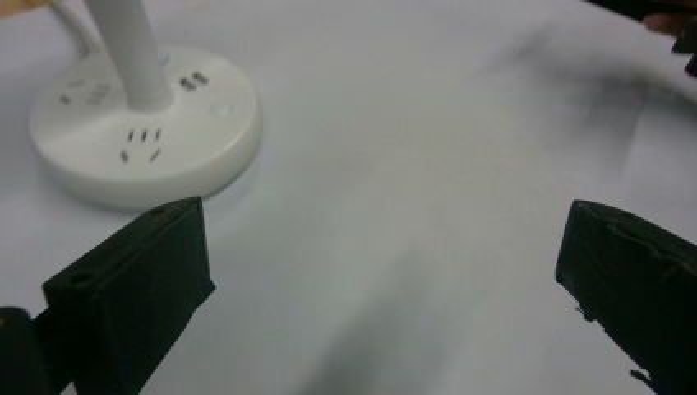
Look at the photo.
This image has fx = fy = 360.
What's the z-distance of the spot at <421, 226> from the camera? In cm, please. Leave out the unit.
20.8
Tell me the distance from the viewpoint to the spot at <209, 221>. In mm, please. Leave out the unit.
189
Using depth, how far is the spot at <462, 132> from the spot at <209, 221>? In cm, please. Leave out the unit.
18.7
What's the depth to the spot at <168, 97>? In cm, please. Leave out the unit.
19.3
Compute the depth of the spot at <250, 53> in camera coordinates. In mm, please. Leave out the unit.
285
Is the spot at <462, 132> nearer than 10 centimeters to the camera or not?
No.
